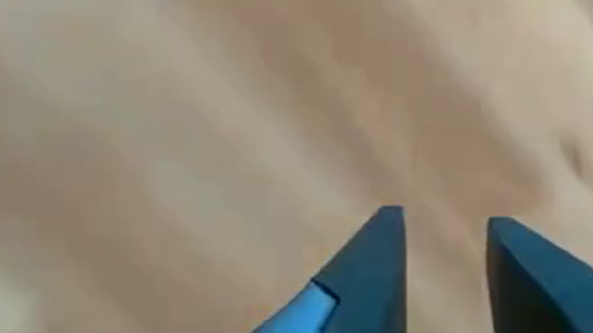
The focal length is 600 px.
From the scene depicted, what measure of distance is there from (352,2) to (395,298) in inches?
6.43

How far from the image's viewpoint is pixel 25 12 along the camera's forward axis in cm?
20.3

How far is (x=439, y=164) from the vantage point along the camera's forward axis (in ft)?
0.78

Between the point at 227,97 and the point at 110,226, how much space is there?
0.193 ft

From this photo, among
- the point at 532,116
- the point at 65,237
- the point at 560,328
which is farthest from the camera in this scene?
the point at 532,116

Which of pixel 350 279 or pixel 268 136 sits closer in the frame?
pixel 350 279

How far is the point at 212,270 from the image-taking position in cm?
23.1

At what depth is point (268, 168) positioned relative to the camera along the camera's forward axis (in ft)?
0.74

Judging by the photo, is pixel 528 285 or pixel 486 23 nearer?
pixel 528 285

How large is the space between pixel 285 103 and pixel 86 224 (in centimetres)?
7.8

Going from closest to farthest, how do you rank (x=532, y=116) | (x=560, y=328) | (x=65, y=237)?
1. (x=560, y=328)
2. (x=65, y=237)
3. (x=532, y=116)

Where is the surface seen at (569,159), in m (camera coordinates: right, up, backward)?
(0.120, 0.003, -0.250)

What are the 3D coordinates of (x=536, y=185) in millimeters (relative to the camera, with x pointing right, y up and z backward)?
(103, -8, -249)

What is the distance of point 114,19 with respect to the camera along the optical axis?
0.681 ft

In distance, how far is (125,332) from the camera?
0.23 metres

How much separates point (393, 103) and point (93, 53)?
10.5 cm

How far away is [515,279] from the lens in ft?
0.28

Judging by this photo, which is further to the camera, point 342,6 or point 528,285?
point 342,6

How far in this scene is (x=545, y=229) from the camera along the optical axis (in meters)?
0.25

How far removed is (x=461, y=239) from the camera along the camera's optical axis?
0.811 ft

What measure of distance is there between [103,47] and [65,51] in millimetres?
11

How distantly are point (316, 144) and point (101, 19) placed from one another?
3.28 inches

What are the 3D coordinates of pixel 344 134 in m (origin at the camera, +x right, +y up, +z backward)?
(0.019, 0.012, -0.229)
